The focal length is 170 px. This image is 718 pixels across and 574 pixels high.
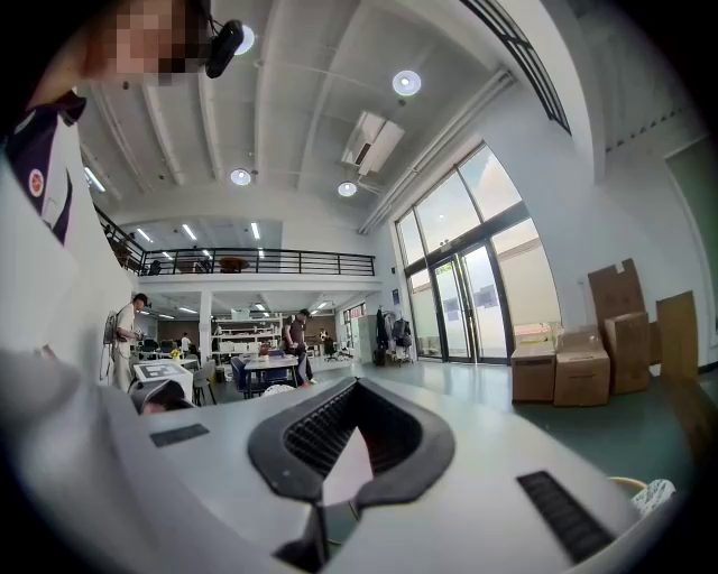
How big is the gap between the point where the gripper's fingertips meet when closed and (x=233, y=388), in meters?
4.006

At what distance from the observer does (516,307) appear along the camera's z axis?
88.27 inches

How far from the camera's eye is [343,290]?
4987mm

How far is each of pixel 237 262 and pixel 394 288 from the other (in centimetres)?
458.8

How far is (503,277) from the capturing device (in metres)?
2.469

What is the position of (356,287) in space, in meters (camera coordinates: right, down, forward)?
(-0.101, -0.168, 5.007)

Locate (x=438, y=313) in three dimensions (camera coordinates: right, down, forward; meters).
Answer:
(1.844, 0.472, 3.762)

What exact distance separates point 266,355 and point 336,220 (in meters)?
4.810

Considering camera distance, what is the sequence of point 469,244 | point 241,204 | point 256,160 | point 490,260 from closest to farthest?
point 490,260, point 469,244, point 256,160, point 241,204

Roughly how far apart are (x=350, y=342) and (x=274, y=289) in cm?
374.5

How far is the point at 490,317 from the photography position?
2.696 metres

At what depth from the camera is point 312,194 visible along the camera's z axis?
5181mm

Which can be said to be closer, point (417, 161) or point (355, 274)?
point (417, 161)

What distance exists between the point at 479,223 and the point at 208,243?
31.778ft

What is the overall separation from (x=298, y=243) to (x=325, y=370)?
375.6 cm

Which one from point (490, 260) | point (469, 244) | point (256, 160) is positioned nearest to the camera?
point (490, 260)

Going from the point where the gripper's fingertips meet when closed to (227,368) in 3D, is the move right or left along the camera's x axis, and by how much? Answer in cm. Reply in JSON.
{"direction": "left", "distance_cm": 311.9}

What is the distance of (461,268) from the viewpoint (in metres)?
3.262

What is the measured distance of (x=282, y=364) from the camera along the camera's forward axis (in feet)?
5.889

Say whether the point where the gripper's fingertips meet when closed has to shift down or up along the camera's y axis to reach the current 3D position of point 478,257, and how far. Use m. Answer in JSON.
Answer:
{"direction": "up", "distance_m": 0.769}

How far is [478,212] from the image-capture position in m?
2.781

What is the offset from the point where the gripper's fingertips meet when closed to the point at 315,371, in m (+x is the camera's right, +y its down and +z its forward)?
(-1.167, 2.052, 4.136)

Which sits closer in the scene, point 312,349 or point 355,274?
point 355,274

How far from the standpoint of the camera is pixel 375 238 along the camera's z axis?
18.496ft

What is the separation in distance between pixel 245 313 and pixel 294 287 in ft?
4.878

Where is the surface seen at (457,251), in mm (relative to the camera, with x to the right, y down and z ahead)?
(2095, -896, 3297)
